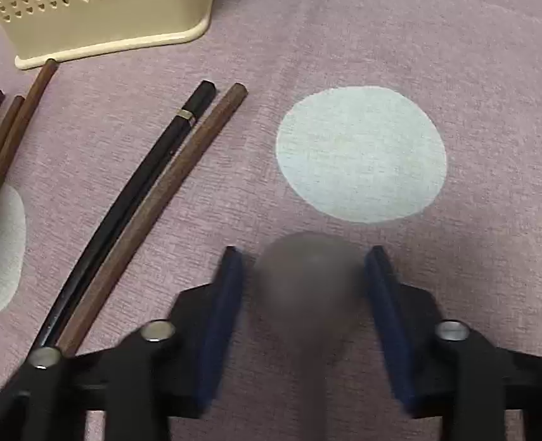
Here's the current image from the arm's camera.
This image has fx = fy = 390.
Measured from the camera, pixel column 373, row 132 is 6.1 inches away.
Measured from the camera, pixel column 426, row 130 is 6.0 inches away.
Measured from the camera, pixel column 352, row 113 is 6.3 inches away.
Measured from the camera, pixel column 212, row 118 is 6.2 inches away.
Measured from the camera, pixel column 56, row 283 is 5.3 inches away.
